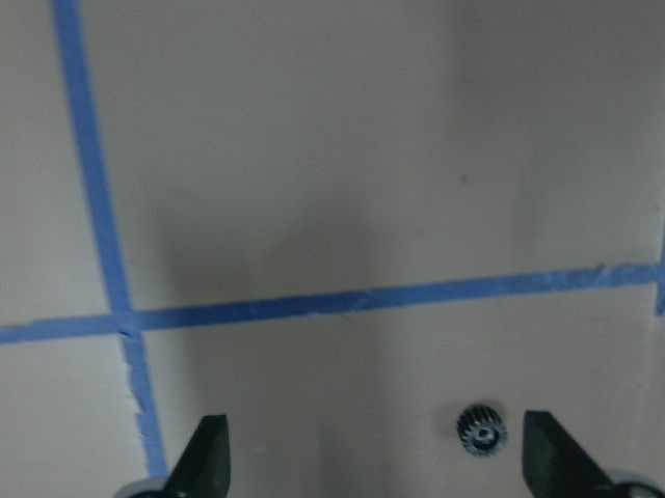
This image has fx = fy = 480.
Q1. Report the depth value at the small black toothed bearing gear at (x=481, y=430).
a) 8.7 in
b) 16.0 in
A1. a)

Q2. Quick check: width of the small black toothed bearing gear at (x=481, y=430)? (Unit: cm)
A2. 2.0 cm.

